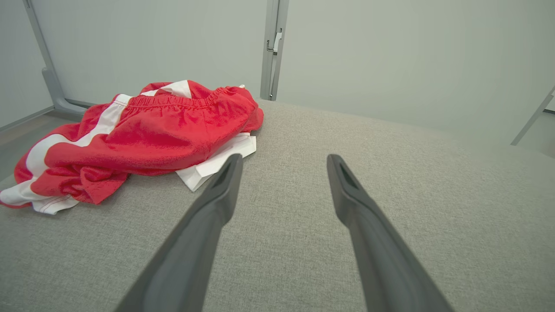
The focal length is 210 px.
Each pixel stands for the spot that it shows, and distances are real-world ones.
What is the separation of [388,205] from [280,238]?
13.3 centimetres

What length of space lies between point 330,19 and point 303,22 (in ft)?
0.27

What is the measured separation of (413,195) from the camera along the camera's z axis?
25.6cm

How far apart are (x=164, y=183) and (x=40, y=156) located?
0.411ft

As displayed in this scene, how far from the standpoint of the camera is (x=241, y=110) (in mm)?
252

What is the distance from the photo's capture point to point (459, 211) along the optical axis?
0.802 ft

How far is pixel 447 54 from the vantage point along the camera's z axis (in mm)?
618

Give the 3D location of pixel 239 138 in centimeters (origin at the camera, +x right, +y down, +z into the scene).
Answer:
(-5.0, -1.4, 28.2)

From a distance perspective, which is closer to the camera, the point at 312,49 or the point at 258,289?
the point at 258,289

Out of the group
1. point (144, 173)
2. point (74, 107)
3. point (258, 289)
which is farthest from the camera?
point (74, 107)

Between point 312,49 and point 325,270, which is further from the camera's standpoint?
point 312,49

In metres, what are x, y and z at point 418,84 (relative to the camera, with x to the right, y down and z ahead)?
(0.460, -0.211, 0.677)

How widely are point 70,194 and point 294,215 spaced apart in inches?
8.94

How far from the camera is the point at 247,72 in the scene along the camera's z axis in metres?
0.73

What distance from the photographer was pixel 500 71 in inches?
24.25

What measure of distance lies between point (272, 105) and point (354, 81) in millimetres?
394

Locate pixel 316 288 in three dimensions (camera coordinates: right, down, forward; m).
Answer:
(0.033, 0.118, 0.175)

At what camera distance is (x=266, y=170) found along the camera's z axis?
0.26 m

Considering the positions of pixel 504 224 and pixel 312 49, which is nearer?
pixel 504 224

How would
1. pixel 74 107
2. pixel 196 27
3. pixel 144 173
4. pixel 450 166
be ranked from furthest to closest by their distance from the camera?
pixel 74 107 > pixel 196 27 > pixel 450 166 > pixel 144 173

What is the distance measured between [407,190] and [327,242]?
0.438ft

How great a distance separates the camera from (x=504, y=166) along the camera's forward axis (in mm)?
353

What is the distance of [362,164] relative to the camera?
29.2 centimetres
